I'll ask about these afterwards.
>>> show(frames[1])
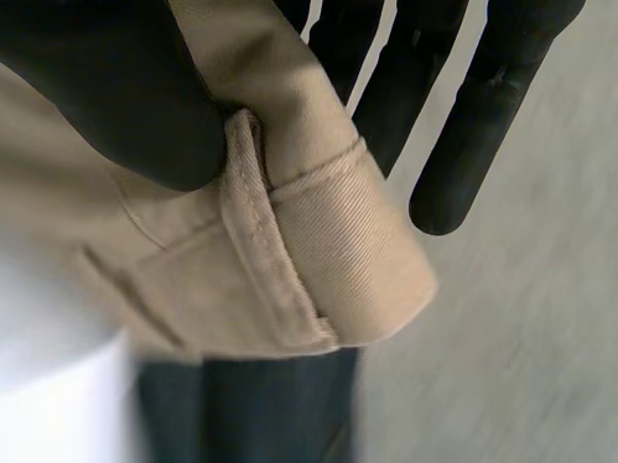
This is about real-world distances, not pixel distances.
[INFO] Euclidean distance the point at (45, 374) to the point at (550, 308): 53.6cm.
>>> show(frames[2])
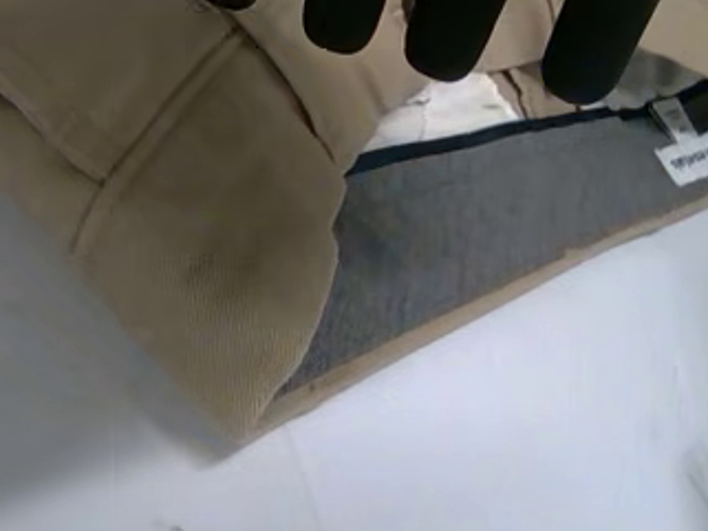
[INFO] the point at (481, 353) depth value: 23.1cm.
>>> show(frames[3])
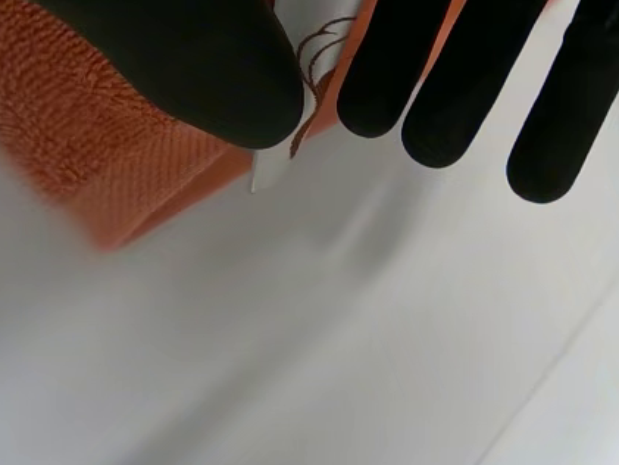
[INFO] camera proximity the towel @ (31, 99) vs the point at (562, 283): The towel @ (31, 99).
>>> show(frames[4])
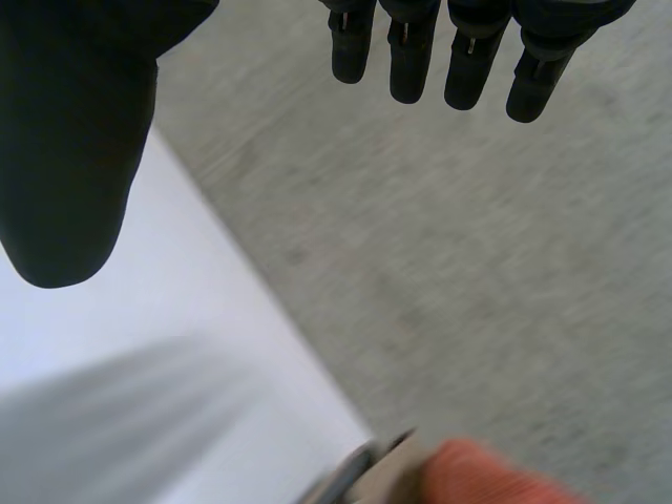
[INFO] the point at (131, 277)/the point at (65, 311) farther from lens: The point at (131, 277).
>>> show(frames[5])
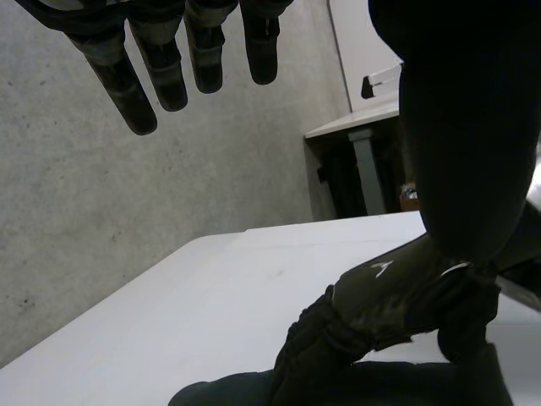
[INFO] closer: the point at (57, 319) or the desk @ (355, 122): The point at (57, 319).
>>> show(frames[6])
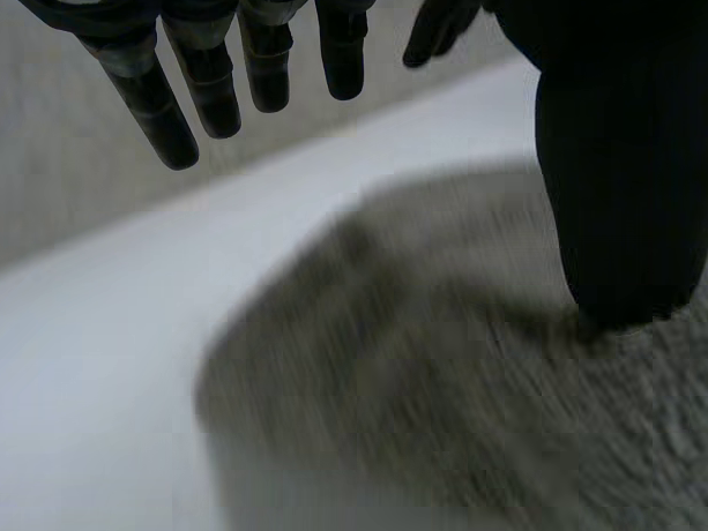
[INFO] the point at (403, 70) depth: 73.6cm.
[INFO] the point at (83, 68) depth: 54.0cm.
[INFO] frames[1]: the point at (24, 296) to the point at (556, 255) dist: 53.8cm.
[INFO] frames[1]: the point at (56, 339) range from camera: 23.6cm.
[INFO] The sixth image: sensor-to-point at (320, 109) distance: 69.2cm.
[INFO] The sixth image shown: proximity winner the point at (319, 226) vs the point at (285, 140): The point at (319, 226).
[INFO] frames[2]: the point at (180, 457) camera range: 15.4cm.
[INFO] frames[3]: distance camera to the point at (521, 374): 22.3cm.
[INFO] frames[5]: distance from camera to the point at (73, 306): 63.9cm.
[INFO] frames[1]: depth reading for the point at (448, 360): 62.8cm.
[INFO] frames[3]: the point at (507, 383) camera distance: 22.0cm.
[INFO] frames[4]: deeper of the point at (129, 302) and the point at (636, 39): The point at (636, 39).
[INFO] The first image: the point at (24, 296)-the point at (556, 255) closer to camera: The point at (24, 296).
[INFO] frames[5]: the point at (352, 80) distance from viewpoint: 236.3cm.
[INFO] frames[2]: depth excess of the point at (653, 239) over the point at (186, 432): 18.1cm.
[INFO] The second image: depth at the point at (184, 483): 15.2cm.
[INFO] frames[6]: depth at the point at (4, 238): 55.4cm.
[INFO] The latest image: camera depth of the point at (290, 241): 37.3cm.
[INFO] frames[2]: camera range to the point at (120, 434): 14.7cm.
